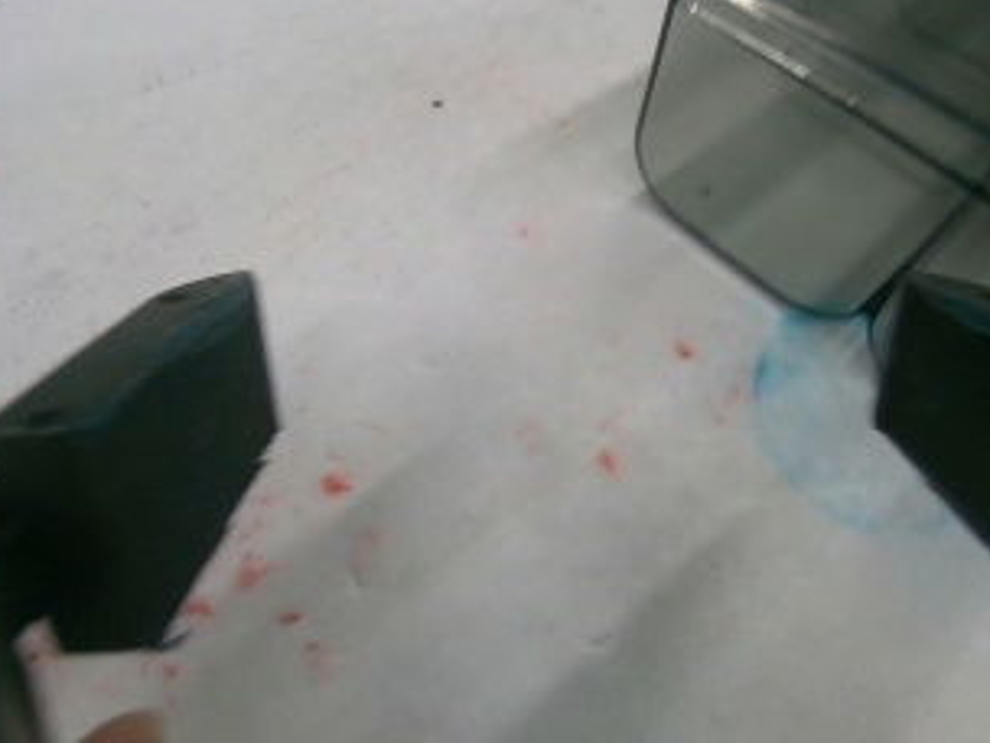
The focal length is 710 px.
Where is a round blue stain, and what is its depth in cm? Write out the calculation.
Position in the image: (835, 457)
Edge pixels: (786, 320), (876, 533)
Size in pixels = √((876 - 786)² + (533 - 320)²) = 231 px
Physical size ≈ 4.5 cm
Distance = focal length × physical size / size in pixels = 710 × 4.5 / 231 = 13.8 cm
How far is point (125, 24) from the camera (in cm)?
17.1
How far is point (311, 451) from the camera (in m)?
0.12
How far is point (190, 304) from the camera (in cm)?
8.2
